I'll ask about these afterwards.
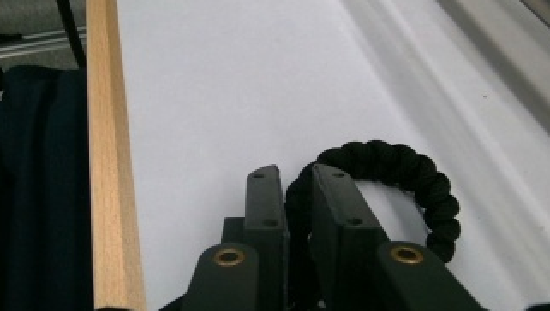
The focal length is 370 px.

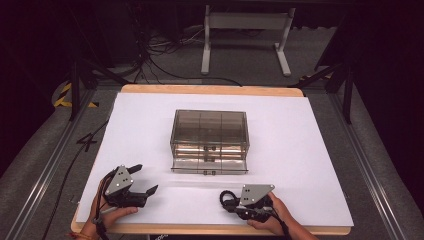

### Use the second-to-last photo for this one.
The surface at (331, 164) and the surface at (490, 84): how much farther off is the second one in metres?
0.050 metres.

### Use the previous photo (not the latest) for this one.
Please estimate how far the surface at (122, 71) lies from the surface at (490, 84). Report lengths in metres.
Just about 0.148 metres.

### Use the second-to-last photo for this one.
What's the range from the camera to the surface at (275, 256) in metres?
It's roughly 0.070 metres from the lens.

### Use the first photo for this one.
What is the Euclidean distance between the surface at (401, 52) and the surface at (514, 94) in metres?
Best guess: 0.046 metres.

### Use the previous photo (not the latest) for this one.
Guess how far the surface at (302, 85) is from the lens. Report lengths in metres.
Roughly 0.147 metres.

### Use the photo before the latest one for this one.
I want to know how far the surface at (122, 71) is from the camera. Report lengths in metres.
0.151 metres or so.

